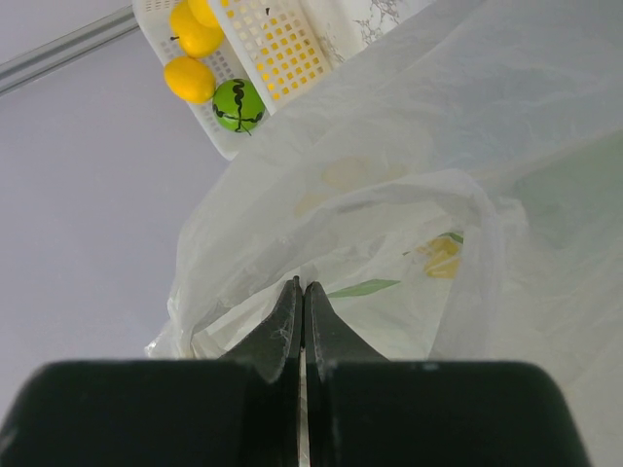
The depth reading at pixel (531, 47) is 22.2 cm.
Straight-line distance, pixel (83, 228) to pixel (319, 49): 52.8 cm.
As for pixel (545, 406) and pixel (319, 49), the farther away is pixel (319, 49).
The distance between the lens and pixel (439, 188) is 17.9 cm.
